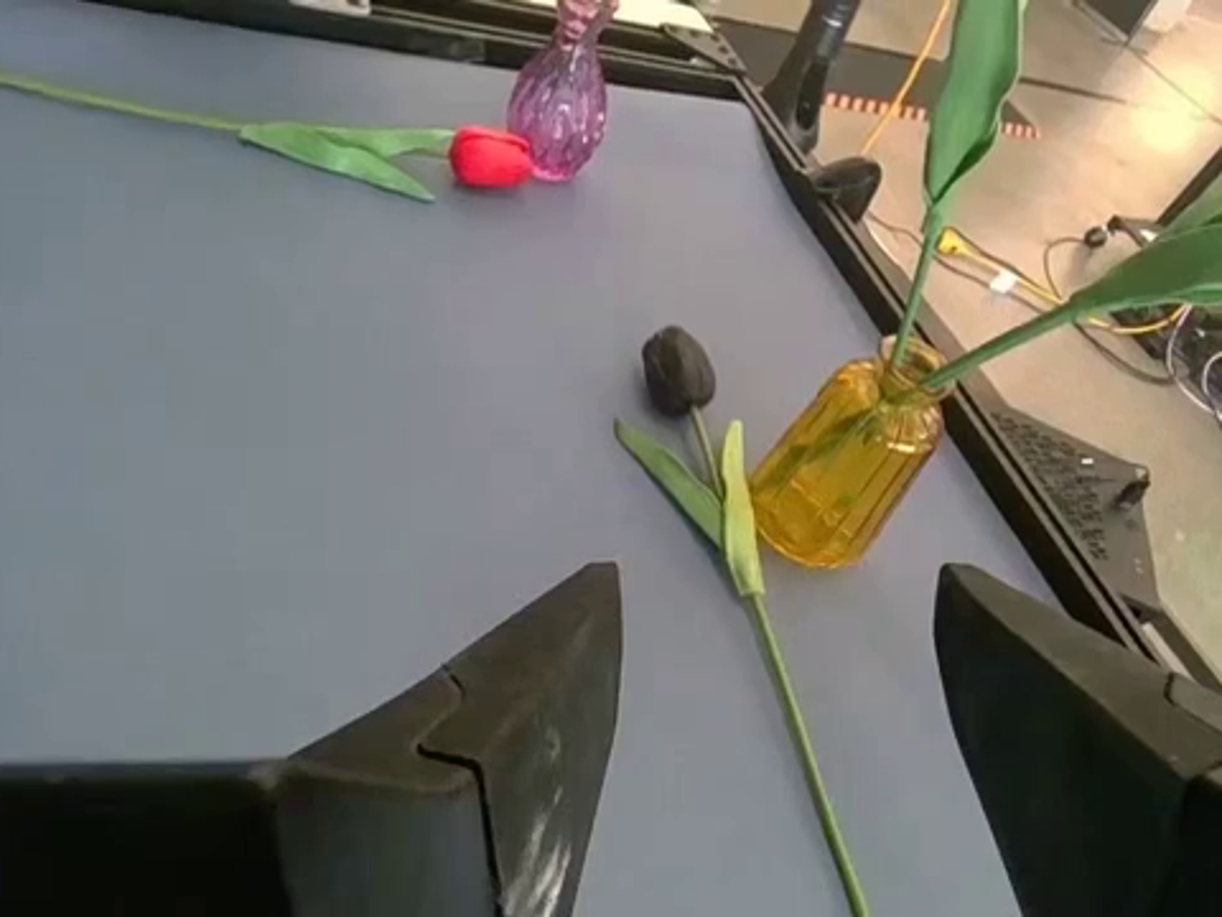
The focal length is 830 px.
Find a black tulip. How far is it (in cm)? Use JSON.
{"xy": [681, 378], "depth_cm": 41.4}
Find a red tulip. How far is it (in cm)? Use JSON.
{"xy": [487, 154], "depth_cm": 48.4}
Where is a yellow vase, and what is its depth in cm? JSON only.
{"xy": [833, 475], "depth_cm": 37.3}
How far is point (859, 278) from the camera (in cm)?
56.9
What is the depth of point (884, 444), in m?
0.35
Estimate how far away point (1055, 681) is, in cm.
7.6
